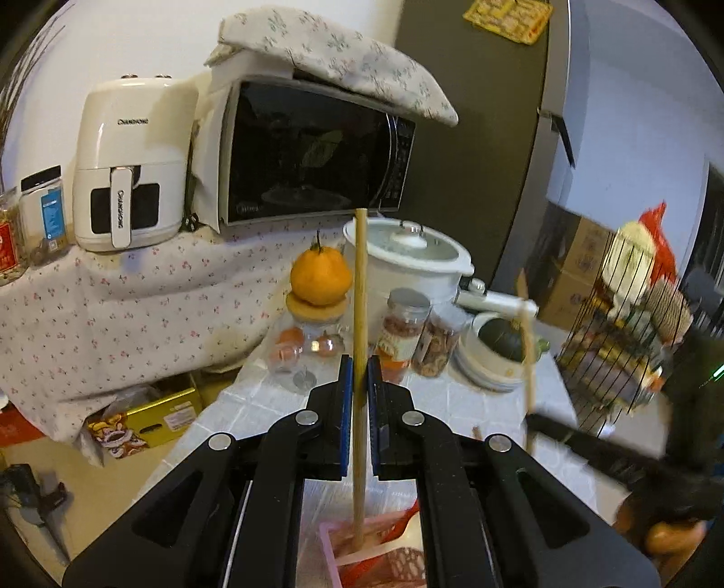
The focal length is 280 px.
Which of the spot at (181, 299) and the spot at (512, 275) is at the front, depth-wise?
the spot at (181, 299)
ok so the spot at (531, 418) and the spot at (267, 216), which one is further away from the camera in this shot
the spot at (267, 216)
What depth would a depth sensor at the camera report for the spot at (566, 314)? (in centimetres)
around 120.4 centimeters
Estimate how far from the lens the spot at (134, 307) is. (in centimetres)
around 37.6 centimeters
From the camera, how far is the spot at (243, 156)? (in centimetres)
around 36.9 centimeters
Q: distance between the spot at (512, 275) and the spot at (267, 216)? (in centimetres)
around 64.4 centimeters
